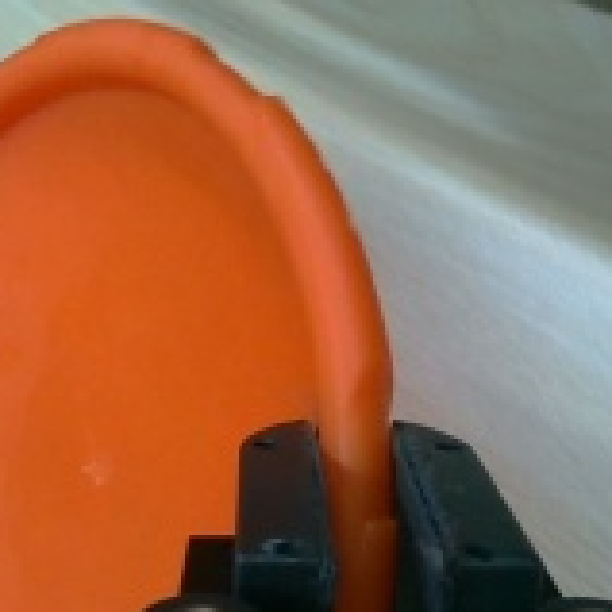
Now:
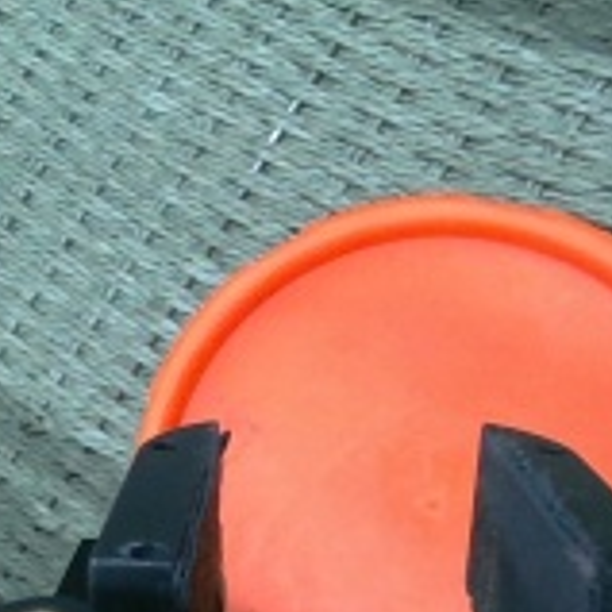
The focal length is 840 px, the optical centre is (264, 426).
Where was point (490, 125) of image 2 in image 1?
out of view
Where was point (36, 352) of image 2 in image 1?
out of view
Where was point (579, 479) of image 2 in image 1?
on the gripper
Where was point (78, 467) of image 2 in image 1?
out of view
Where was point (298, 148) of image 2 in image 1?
out of view
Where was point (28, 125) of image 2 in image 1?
out of view
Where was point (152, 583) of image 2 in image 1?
on the gripper
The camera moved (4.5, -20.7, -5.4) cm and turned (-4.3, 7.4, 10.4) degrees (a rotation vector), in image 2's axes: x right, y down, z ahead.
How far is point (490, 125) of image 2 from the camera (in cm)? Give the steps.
In image 1: out of view, so can't triangulate
Depth ~ 23.3 cm
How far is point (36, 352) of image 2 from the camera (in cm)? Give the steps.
In image 1: out of view, so can't triangulate
Depth ~ 26.8 cm
